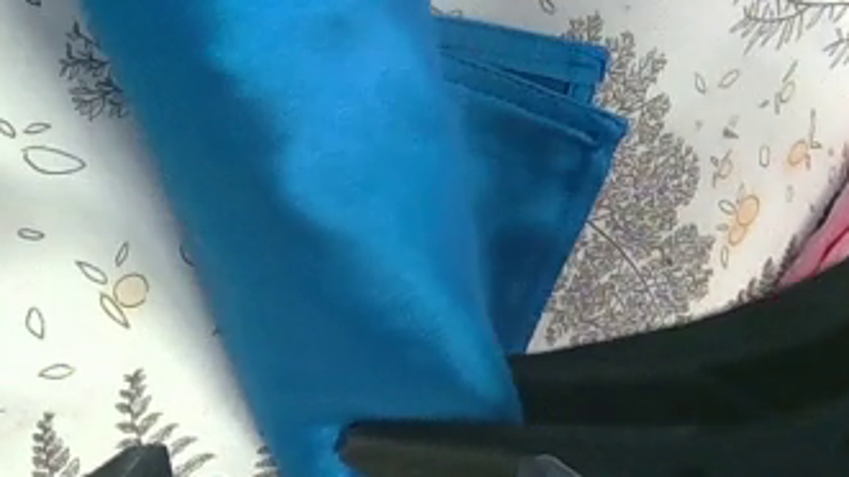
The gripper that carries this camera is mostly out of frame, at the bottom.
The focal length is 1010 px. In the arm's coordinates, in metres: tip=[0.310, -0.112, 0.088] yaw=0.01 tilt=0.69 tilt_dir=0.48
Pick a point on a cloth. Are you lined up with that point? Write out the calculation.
Cloth: at (383, 170)
Spot straight below the gripper: (131, 286)
Error right in the image: about 0.033 m
Error up in the image: about 0.028 m
Image right, in the arm's axes = (cos(yaw), sin(yaw)) = (cos(0.01), sin(0.01)) = (1.000, 0.010)
Image up, in the arm's axes = (-sin(yaw), cos(yaw)) = (-0.010, 1.000)
Move = error right * image right + error up * image up = 0.033 * (1.000, 0.010) + 0.028 * (-0.010, 1.000) = (0.033, 0.028) m
Goal = tip + move = (0.310, -0.112) + (0.033, 0.028) = (0.343, -0.084) m
Distance to move = sqrt(0.033^2 + 0.028^2) = 0.043 m
Lined up (within 0.02 m)? 0.043 >= 0.02, so no
